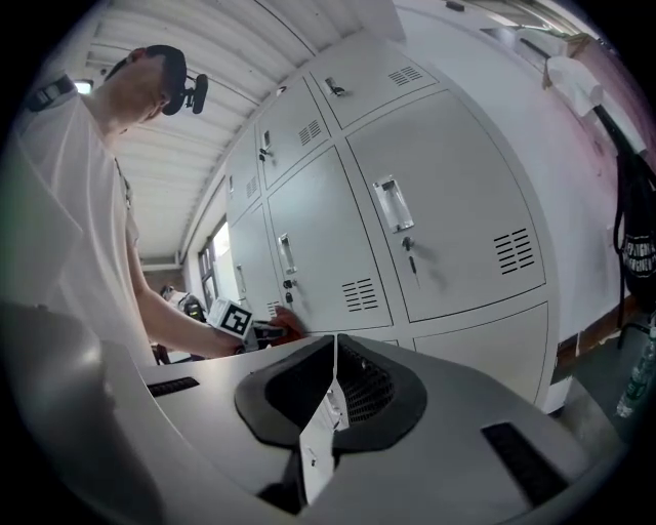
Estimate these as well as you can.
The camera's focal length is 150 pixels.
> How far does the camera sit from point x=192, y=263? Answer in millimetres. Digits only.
2881
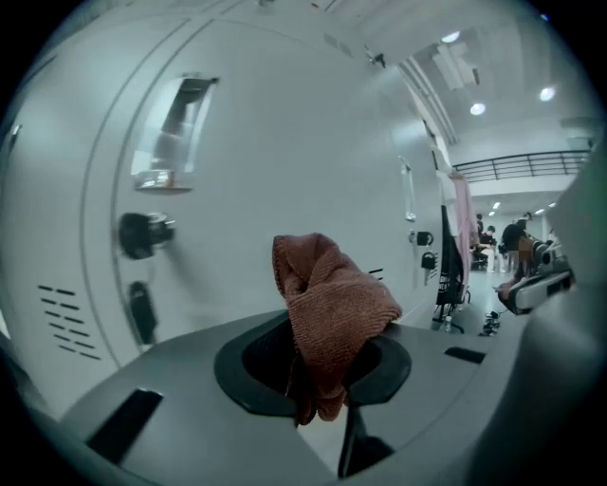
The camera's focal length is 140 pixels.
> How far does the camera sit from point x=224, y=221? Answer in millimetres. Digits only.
81
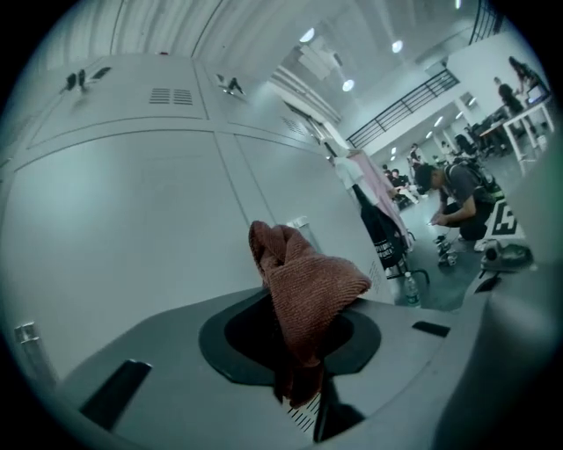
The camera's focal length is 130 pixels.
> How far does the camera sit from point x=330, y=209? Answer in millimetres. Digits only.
240
